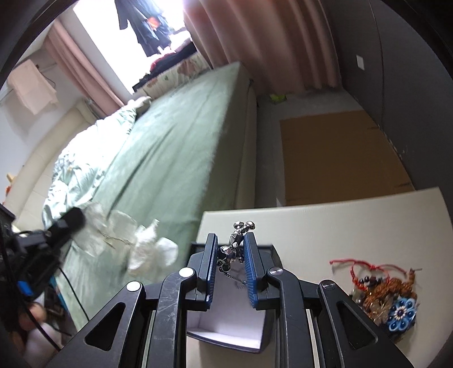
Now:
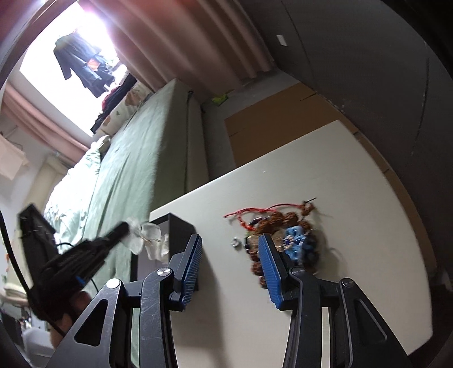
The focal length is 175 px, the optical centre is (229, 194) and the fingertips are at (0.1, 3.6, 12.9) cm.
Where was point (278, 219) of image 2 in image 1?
[398, 288]
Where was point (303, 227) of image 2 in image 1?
[415, 300]
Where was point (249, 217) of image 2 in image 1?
[357, 270]
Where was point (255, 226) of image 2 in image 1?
[365, 285]
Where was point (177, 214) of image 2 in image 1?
[256, 230]
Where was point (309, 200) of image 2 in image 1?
[415, 270]
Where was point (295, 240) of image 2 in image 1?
[407, 313]
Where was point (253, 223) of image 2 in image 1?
[364, 281]
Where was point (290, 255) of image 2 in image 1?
[396, 326]
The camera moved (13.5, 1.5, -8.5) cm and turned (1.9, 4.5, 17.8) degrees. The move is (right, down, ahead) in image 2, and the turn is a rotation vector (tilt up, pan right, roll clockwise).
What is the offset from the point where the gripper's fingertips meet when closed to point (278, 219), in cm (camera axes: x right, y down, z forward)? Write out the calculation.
In image 1: (398, 288)
Lens distortion: too large to triangulate
Depth by eye ~ 19.0 cm
Right of the camera ~ 5.6 cm
Down from the camera ~ 2.8 cm
Offset = (right, down, depth) - fingertips = (5.6, 2.8, 19.0) - (0.1, 3.6, 12.9) = (5.5, -0.8, 6.1) cm
Between the fingers? no
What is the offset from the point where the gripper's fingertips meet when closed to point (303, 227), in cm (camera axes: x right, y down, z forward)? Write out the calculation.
In image 1: (415, 300)
Lens distortion: too large to triangulate
Depth by eye ~ 16.7 cm
Right of the camera ~ 7.7 cm
Down from the camera ~ 3.4 cm
Offset = (right, down, depth) - fingertips = (7.7, 3.4, 16.7) - (0.1, 3.6, 12.9) = (7.6, -0.2, 3.8) cm
Between the fingers? no
